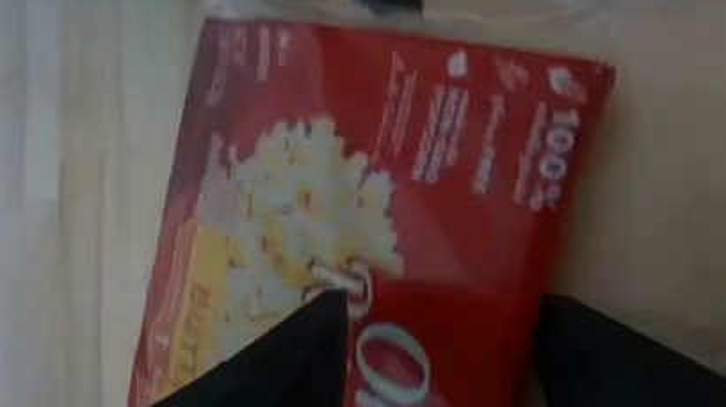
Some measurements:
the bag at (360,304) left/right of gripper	left
